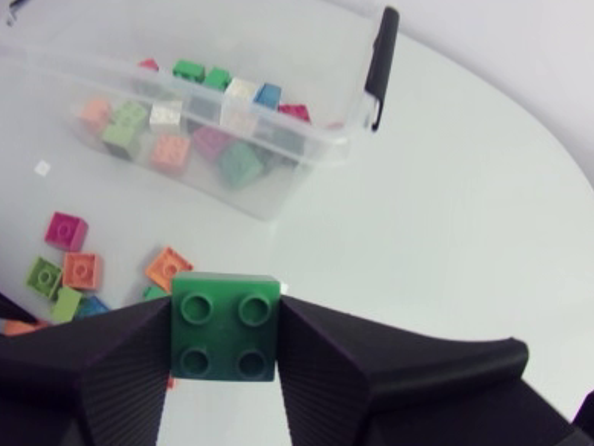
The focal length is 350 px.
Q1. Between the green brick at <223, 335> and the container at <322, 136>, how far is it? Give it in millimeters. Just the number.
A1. 103

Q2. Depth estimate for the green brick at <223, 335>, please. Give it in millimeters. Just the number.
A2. 95

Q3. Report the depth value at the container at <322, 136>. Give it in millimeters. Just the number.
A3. 160

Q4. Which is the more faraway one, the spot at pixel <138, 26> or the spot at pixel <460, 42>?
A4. spot at pixel <460, 42>

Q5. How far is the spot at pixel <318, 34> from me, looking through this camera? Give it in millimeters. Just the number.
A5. 284

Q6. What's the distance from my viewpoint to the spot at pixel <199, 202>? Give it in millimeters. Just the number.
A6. 322

